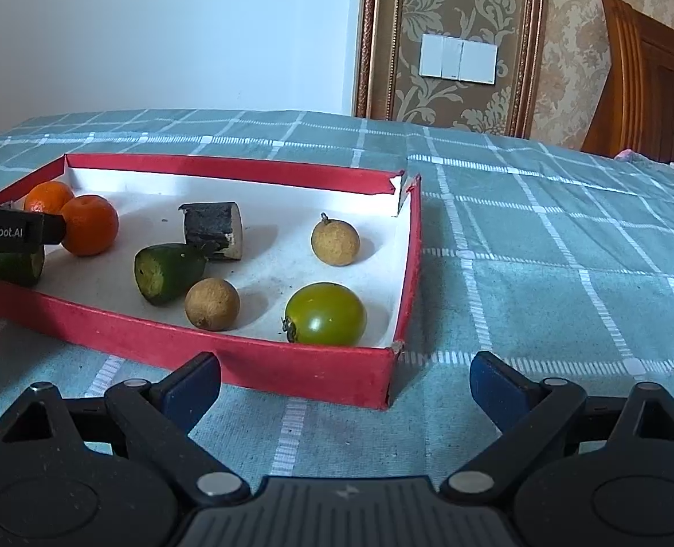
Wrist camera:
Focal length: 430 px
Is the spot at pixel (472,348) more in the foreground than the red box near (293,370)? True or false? False.
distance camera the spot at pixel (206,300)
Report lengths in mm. 195
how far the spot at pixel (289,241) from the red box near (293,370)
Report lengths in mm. 135
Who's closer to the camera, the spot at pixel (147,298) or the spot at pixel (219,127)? spot at pixel (147,298)
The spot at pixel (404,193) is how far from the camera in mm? 310
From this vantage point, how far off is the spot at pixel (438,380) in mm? 189
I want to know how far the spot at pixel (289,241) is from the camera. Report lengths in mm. 283
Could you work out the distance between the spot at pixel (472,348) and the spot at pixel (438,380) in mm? 31
